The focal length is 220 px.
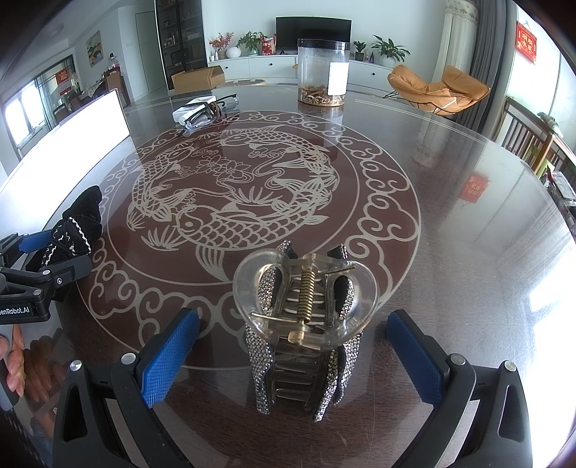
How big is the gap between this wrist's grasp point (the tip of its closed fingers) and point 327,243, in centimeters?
4.8

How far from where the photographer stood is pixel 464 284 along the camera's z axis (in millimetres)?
126

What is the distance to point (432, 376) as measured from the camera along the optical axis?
58 mm

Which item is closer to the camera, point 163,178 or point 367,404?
point 367,404

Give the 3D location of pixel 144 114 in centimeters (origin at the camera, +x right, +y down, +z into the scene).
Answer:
(-35.9, -32.3, 37.9)

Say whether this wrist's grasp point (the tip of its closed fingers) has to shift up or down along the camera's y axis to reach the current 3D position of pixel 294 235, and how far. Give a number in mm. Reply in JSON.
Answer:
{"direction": "up", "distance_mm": 44}

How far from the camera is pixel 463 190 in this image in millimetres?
193

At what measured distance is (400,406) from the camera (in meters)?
0.09

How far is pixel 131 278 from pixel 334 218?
15.7 cm

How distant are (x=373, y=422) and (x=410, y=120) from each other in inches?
16.88

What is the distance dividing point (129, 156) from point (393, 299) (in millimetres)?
360

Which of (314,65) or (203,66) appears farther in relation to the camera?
(203,66)

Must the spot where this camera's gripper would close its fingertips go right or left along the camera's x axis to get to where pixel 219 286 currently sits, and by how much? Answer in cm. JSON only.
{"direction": "left", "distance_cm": 4.5}

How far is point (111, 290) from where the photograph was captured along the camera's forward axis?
0.402 feet

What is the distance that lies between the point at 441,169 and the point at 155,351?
0.31 meters

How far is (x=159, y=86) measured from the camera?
2.64m

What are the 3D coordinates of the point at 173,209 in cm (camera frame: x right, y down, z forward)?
(-10.1, -3.2, 16.9)

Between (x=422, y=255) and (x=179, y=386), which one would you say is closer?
(x=179, y=386)

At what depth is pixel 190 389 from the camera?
0.300 ft

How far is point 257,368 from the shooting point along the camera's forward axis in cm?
7.8

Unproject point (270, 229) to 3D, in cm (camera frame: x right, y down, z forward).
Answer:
(-1.5, -1.2, 15.5)

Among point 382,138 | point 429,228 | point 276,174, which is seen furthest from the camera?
point 382,138

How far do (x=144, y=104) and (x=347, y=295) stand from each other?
734 mm

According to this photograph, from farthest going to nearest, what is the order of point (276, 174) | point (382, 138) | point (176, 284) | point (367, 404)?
1. point (382, 138)
2. point (276, 174)
3. point (176, 284)
4. point (367, 404)

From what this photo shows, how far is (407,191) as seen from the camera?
0.18m

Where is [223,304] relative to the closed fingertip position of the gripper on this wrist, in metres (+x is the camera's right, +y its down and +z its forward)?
(-0.040, -0.003, -0.007)

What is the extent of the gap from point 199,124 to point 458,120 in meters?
2.62
